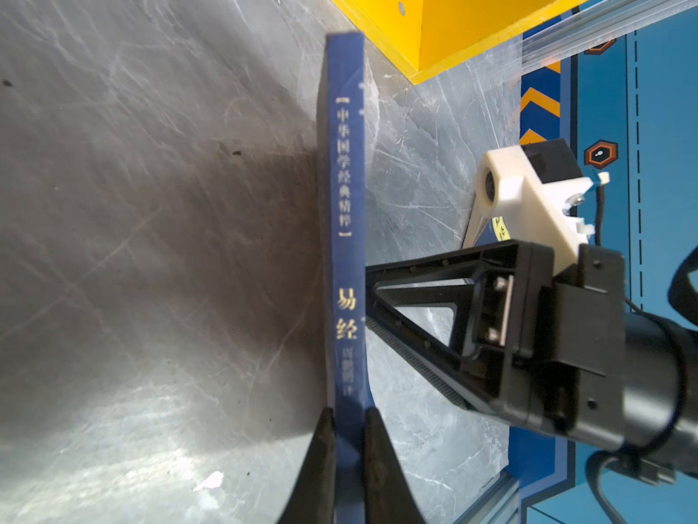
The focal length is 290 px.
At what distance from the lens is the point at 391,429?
0.251m

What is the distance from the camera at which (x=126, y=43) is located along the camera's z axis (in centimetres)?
12.3

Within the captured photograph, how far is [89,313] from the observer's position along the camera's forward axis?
0.115 m

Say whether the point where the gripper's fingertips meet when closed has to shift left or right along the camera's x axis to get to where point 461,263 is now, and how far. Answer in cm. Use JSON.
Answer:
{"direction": "right", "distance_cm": 5.2}

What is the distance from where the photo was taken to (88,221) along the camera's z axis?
115mm

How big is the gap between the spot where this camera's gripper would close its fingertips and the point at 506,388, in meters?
0.060

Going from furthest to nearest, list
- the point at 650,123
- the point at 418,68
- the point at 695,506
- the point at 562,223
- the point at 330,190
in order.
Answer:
1. the point at 650,123
2. the point at 695,506
3. the point at 418,68
4. the point at 562,223
5. the point at 330,190

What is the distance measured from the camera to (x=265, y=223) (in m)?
0.168

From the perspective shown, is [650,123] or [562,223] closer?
[562,223]

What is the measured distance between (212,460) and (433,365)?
0.119 m

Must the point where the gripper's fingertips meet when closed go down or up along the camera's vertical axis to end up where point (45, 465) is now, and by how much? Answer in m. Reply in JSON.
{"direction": "down", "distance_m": 0.020}

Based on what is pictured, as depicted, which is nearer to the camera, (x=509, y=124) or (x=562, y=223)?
(x=562, y=223)

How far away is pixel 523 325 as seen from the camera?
11.4 cm

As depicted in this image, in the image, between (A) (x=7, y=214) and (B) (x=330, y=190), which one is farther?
(A) (x=7, y=214)

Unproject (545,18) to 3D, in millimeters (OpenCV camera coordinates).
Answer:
(134, -155, 197)

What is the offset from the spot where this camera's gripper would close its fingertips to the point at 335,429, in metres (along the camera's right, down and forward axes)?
(-0.003, -0.007, -0.014)

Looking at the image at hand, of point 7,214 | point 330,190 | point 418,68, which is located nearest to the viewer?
point 330,190

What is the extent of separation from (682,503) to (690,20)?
2.068 ft

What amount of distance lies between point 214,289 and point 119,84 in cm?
9.0

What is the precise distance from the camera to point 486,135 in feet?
1.323

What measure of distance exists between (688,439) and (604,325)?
0.175ft

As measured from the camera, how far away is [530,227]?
0.532ft

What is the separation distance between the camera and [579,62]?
1.706ft

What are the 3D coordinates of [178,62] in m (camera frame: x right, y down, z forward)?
(-0.080, -0.087, 0.137)

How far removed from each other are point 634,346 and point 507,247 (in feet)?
0.193

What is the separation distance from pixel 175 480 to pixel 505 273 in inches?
6.77

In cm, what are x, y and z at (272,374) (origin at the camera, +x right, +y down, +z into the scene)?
(-4.4, 6.1, 17.2)
